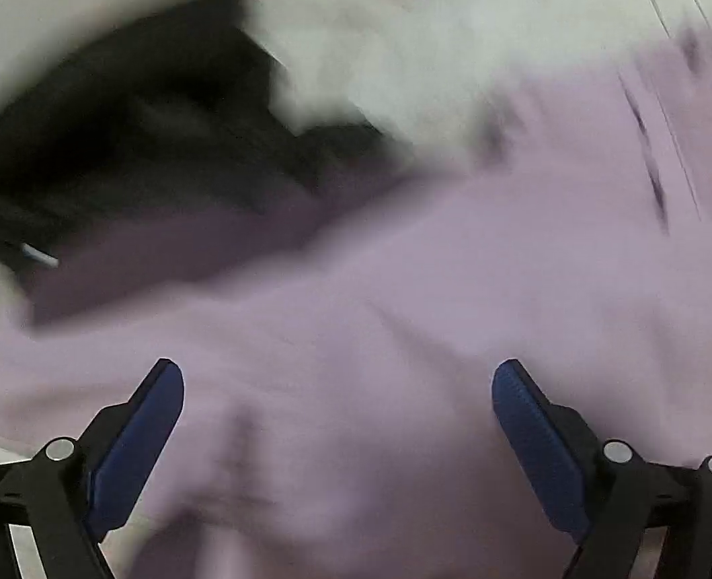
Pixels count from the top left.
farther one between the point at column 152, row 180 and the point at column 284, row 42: The point at column 284, row 42.
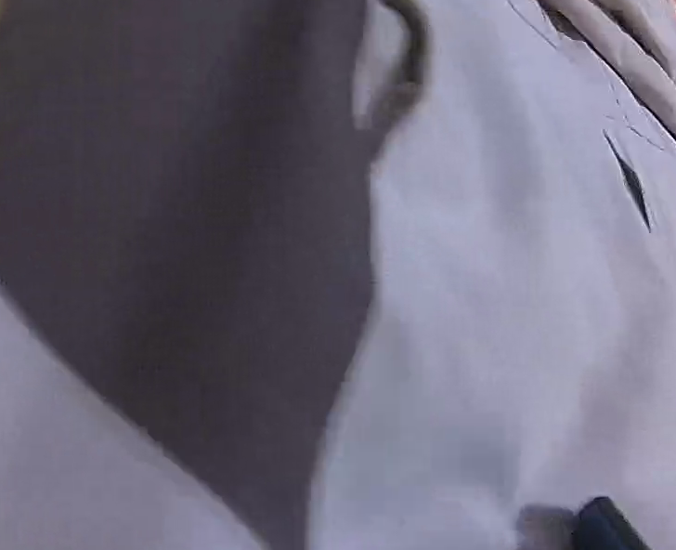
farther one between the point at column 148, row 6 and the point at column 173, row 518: The point at column 148, row 6.
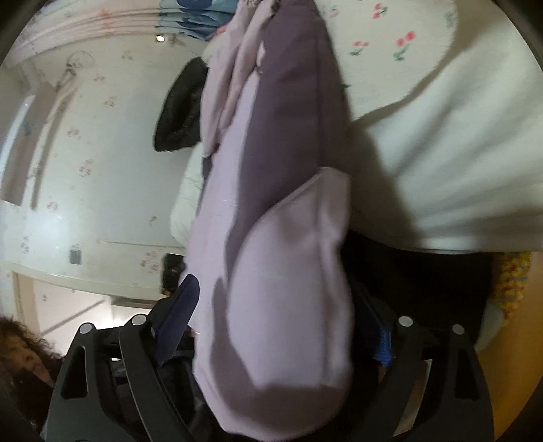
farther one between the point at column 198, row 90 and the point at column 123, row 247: The point at column 123, row 247.
